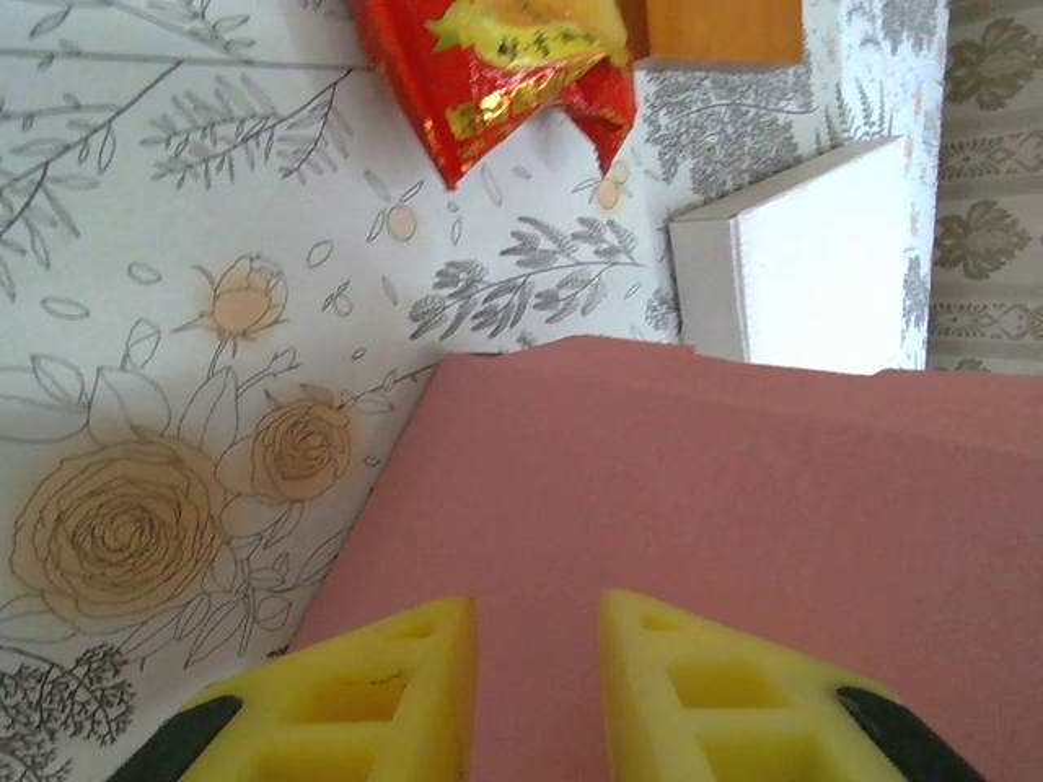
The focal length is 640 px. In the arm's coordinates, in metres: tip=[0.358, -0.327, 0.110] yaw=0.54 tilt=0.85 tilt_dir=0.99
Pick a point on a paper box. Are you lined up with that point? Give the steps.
Paper box: at (631, 439)
Going straight down, the gripper lands at: (275, 504)
Offset right in the picture ~ 0.040 m
Offset up in the picture ~ 0.020 m
Picture right, in the arm's axes = (cos(yaw), sin(yaw)) = (cos(0.54), sin(0.54)) = (0.858, 0.514)
Picture up, in the arm's axes = (-sin(yaw), cos(yaw)) = (-0.514, 0.858)
Move = offset right * picture right + offset up * picture up = 0.040 * (0.858, 0.514) + 0.020 * (-0.514, 0.858) = (0.024, 0.038) m
Goal = tip + move = (0.358, -0.327) + (0.024, 0.038) = (0.382, -0.289) m
Length of the move = sqrt(0.024**2 + 0.038**2) = 0.045 m
Lined up (within 0.02 m)? 0.045 >= 0.02, so no
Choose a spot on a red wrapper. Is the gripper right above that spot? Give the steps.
Red wrapper: at (473, 65)
Going straight down, the gripper lands at: (275, 504)
Offset right in the picture ~ 0.036 m
Offset up in the picture ~ 0.102 m
Picture right, in the arm's axes = (cos(yaw), sin(yaw)) = (cos(0.54), sin(0.54)) = (0.858, 0.514)
Picture up, in the arm's axes = (-sin(yaw), cos(yaw)) = (-0.514, 0.858)
Move = offset right * picture right + offset up * picture up = 0.036 * (0.858, 0.514) + 0.102 * (-0.514, 0.858) = (-0.022, 0.106) m
Goal = tip + move = (0.358, -0.327) + (-0.022, 0.106) = (0.336, -0.221) m
Length of the move = sqrt((-0.022)**2 + 0.106**2) = 0.108 m
Lined up (within 0.02 m)? 0.108 >= 0.02, so no
